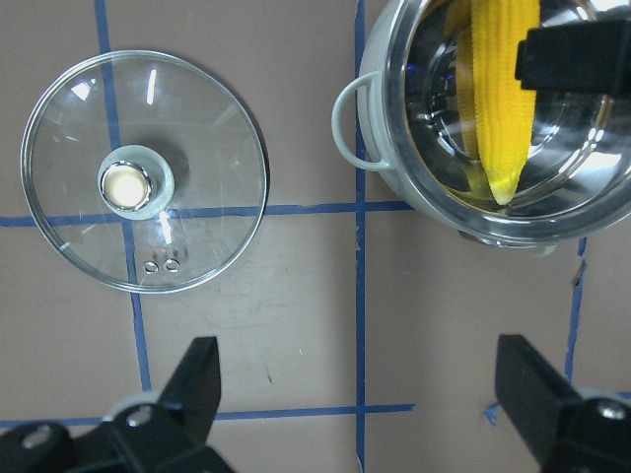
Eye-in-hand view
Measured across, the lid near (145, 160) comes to 23.8 centimetres.
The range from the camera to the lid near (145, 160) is 41.5 centimetres.
